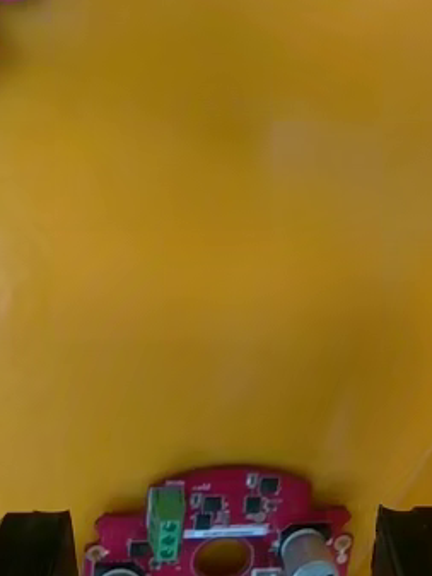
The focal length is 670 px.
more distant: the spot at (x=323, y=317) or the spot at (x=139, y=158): the spot at (x=323, y=317)
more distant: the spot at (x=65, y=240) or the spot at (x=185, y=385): the spot at (x=185, y=385)
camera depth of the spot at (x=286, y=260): 18.3cm
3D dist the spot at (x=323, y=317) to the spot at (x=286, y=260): 2.3cm
